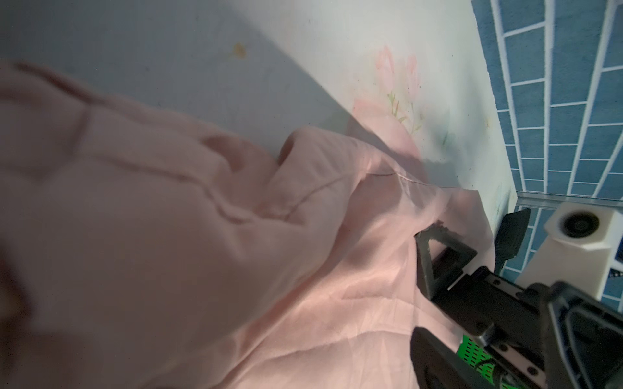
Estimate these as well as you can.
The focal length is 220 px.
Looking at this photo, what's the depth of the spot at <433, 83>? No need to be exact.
0.20 m

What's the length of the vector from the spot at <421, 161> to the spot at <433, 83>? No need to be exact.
0.07 m

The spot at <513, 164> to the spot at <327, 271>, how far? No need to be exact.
0.62 m

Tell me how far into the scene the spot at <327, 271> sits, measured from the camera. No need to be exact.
0.12 m

